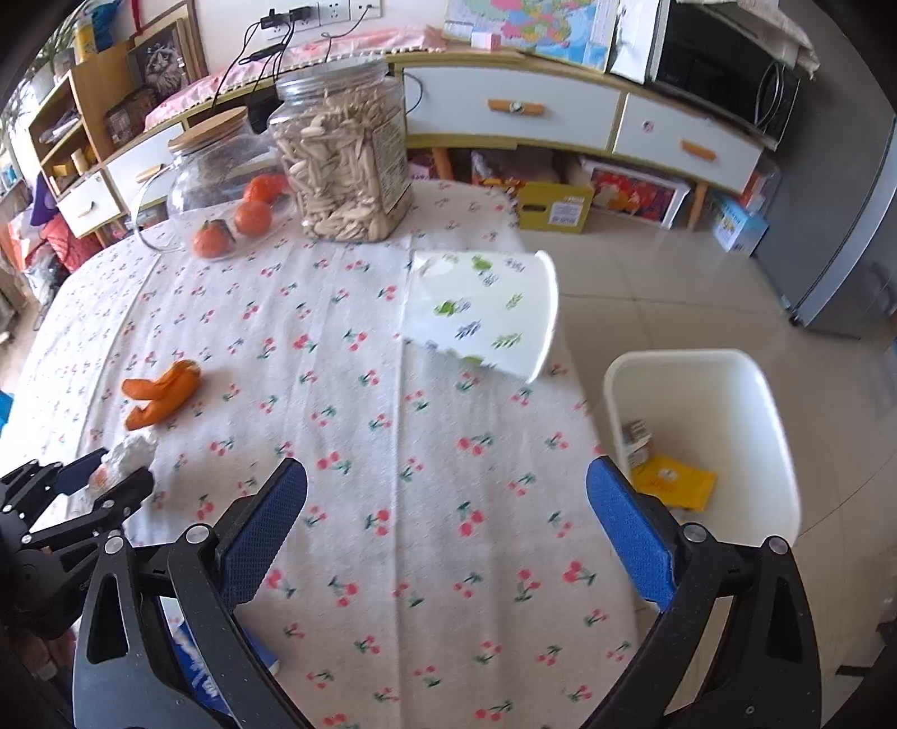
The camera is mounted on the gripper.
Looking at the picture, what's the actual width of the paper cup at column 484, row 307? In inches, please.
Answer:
~3.2 inches.
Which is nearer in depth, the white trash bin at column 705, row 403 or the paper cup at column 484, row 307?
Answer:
The paper cup.
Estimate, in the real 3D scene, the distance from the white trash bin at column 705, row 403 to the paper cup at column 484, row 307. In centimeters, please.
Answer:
~34.2 centimeters.
